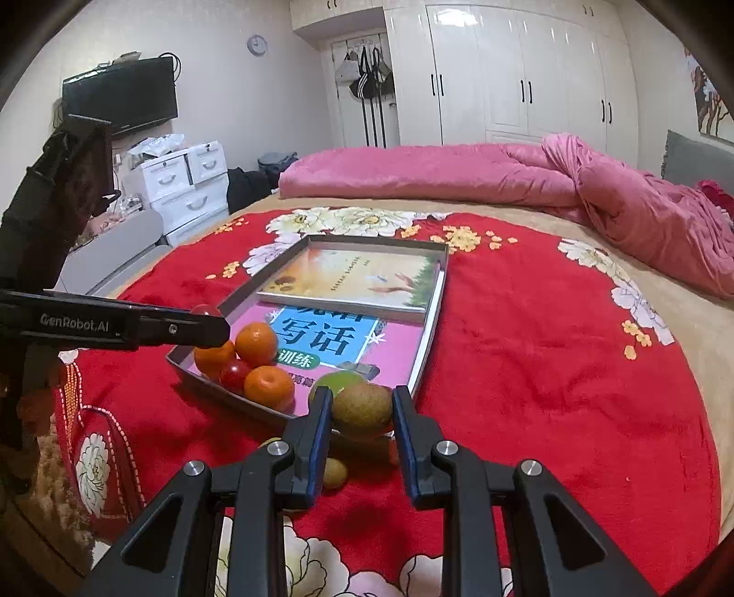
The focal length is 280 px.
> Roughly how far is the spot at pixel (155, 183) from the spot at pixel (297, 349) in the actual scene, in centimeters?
Approx. 142.3 centimeters
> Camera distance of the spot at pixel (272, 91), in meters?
Approx. 1.873 meters
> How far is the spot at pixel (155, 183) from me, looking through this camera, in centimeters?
Approx. 100.0 centimeters
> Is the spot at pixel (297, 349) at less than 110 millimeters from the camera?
Nope
